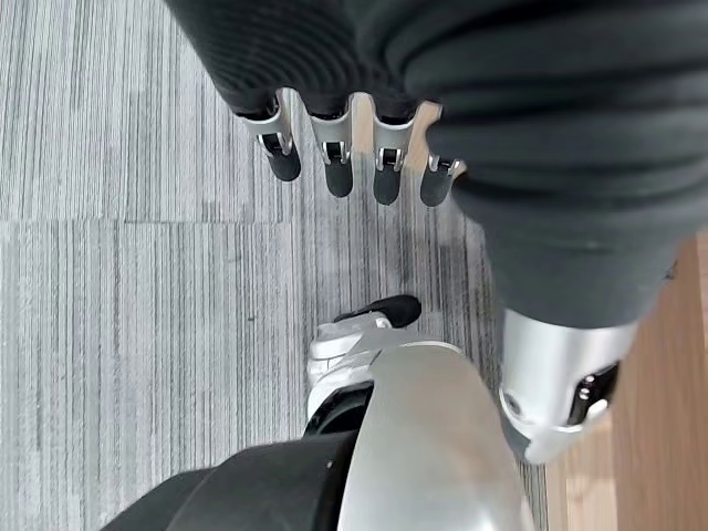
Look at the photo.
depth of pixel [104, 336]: 0.637 meters
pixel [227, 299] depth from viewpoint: 0.665 meters
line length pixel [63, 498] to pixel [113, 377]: 0.225 meters
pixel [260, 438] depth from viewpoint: 0.658 meters
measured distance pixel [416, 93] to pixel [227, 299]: 0.657 meters
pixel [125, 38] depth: 0.675 meters
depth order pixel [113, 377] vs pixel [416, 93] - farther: Pixel [113, 377]
